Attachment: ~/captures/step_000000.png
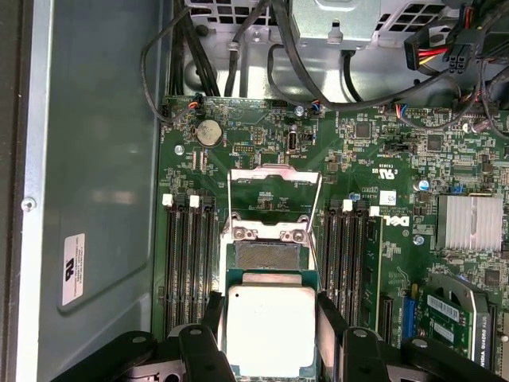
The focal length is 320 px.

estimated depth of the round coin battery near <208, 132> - 248 mm
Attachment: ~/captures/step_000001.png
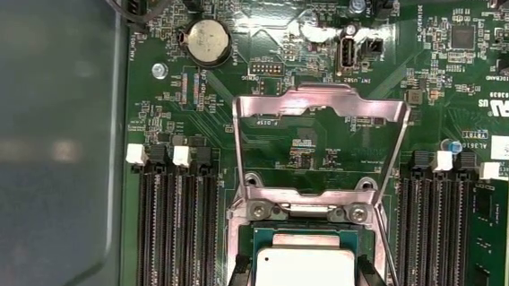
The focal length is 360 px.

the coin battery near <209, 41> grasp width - 23 mm
